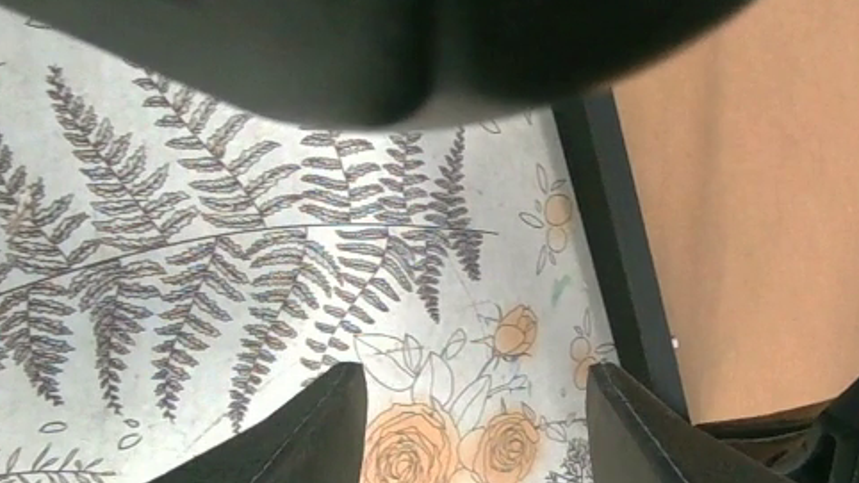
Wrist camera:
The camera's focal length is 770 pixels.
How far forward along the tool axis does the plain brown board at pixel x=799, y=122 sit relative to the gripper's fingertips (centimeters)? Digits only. 18.8
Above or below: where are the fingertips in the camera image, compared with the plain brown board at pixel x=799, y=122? below
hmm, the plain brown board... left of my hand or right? right
